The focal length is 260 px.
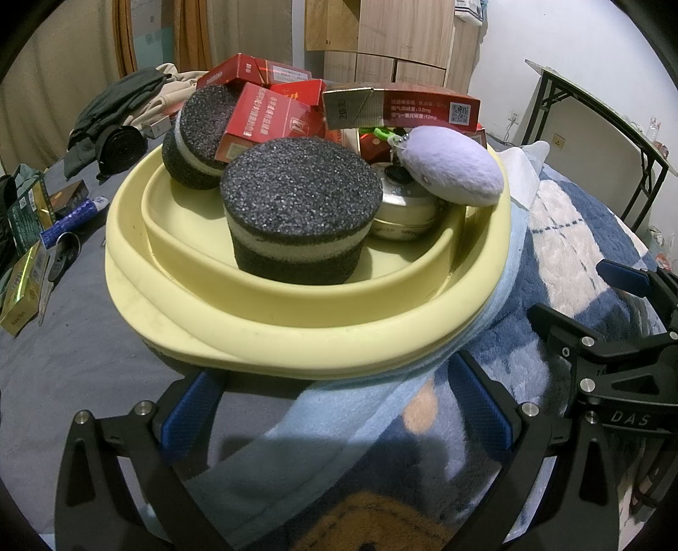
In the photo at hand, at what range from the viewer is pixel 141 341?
0.10 m

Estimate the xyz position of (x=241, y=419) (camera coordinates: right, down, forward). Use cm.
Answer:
(-3.9, 5.3, 8.7)

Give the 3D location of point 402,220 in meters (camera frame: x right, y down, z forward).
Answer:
(0.030, -0.032, 0.120)

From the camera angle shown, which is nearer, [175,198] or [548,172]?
[175,198]

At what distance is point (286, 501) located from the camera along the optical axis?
2.42 inches

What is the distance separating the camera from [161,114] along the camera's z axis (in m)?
0.24

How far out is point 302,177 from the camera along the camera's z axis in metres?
0.09

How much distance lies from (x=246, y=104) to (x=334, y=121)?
50 millimetres

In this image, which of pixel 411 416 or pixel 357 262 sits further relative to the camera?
pixel 357 262

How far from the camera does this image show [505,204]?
0.347 feet

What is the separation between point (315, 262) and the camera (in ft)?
0.30

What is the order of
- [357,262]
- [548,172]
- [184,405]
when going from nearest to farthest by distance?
[184,405], [357,262], [548,172]

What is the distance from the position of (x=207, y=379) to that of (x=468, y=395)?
10.0 centimetres

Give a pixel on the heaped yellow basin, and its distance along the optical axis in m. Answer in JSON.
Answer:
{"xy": [296, 335], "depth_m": 0.070}

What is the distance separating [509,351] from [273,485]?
0.12m

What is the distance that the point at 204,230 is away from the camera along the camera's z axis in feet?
0.45

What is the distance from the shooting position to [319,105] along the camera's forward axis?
0.437ft

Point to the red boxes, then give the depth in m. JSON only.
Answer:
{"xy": [270, 123], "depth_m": 0.114}

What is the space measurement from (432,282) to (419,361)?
0.03 meters
